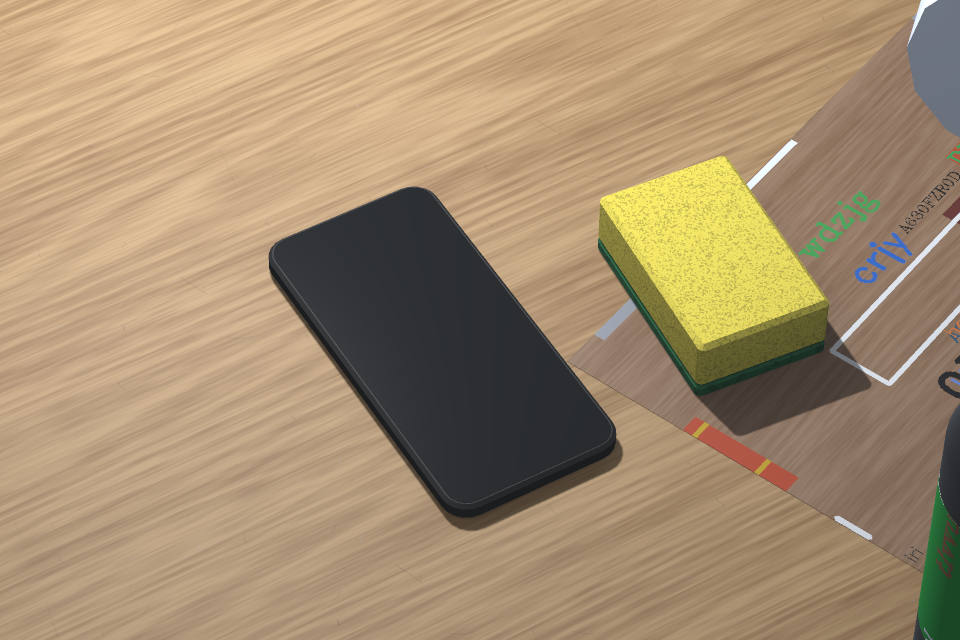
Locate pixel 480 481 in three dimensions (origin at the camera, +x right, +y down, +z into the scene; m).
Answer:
(0.000, 0.061, 1.484)

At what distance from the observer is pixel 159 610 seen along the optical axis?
145.4cm

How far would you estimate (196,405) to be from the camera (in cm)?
151.8

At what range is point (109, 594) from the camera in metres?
1.458

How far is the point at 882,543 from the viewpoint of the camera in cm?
147.7

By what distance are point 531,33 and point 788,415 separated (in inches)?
9.03

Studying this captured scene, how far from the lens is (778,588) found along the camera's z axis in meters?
1.463

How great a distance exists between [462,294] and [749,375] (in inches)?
4.64

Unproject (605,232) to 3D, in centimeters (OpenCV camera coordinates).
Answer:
(5.0, -3.5, 155.7)

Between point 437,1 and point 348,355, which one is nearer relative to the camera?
point 348,355

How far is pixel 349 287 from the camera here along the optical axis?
1547mm

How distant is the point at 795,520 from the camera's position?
148.4 centimetres

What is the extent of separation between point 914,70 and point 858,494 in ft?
0.541

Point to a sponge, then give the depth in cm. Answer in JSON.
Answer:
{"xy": [712, 275], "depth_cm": 152.4}

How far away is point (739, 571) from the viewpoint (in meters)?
1.468

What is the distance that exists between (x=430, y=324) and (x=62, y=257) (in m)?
0.153

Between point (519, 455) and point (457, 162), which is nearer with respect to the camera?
point (519, 455)
